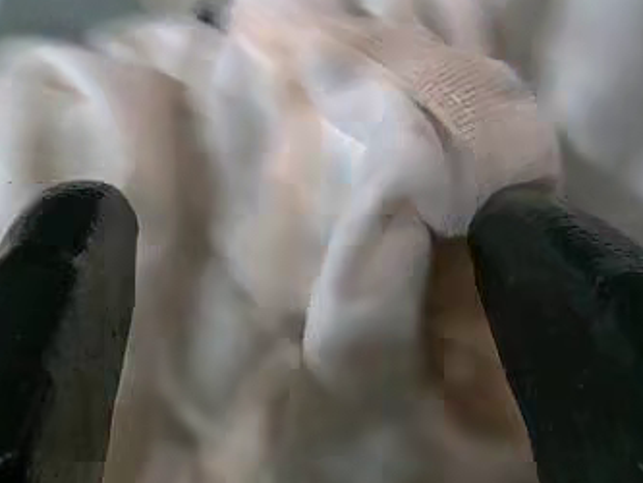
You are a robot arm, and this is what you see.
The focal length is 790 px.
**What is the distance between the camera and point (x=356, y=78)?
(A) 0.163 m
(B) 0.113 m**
B

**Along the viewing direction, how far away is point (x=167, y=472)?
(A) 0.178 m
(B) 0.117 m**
B

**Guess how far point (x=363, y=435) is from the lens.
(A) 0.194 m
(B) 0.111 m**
B

